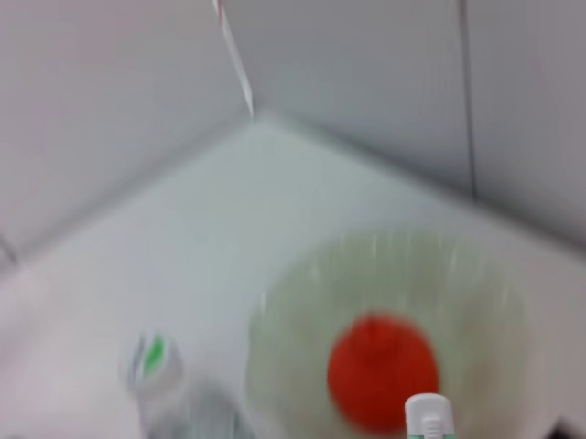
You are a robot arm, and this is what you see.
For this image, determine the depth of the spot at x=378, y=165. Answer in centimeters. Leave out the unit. 71.3
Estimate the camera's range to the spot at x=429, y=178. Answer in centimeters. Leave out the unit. 63.3
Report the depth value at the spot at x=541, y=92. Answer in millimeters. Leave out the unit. 465
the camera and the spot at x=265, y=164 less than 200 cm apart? yes
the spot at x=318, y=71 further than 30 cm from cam yes
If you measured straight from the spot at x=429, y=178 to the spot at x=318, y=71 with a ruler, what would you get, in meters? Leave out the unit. 0.186
